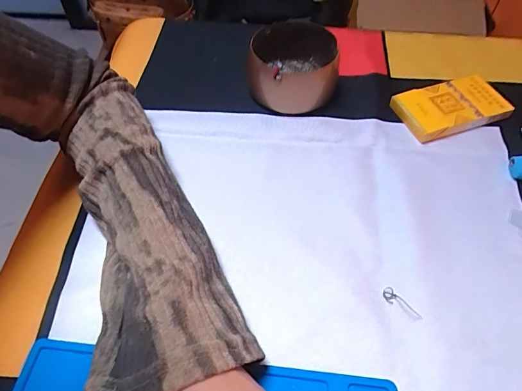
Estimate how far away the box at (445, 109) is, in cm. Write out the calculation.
Opposite edges: (390, 101), (514, 109)
Physical span ≈ 11.9 cm
Span in the image = √((514 − 390)² + (109 − 101)²) = 124 px
Focal length ≈ 400 px
Depth = focal length × physical span ÷ span in the image = 400 × 11.9 ÷ 124 = 38.4 cm
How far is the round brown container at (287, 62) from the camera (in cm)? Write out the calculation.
Opposite edges: (294, 20), (294, 115)
Physical span ≈ 9.3 cm
Span in the image = 115 − 20 = 95 px
Depth = focal length × physical span ÷ span in the image = 400 × 9.3 ÷ 95 = 39.2 cm
